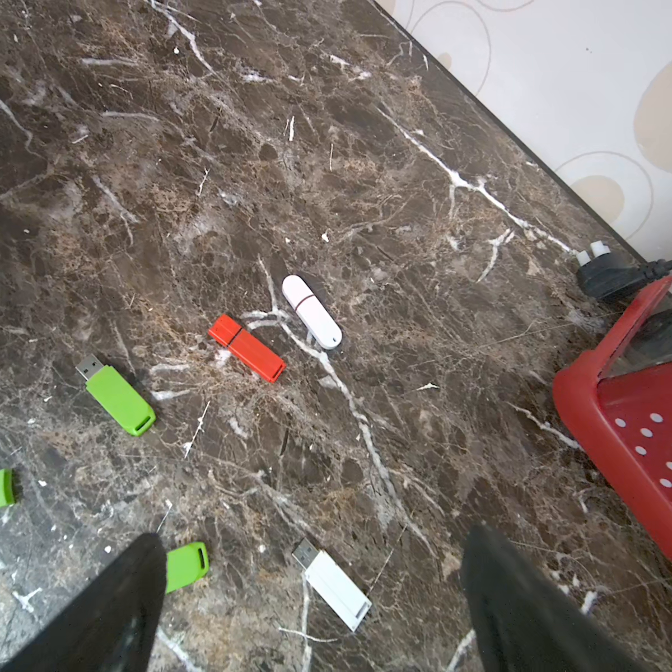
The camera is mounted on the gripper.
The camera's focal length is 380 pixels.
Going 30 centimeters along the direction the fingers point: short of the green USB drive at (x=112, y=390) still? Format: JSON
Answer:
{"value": false}
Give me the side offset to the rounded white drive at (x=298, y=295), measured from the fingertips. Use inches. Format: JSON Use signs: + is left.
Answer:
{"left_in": 0.7}
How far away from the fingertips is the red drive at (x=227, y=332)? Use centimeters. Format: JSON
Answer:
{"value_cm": 18.0}
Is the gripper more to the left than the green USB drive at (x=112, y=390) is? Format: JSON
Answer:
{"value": false}
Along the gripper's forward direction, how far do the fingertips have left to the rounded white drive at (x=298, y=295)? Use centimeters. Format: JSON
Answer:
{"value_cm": 19.6}
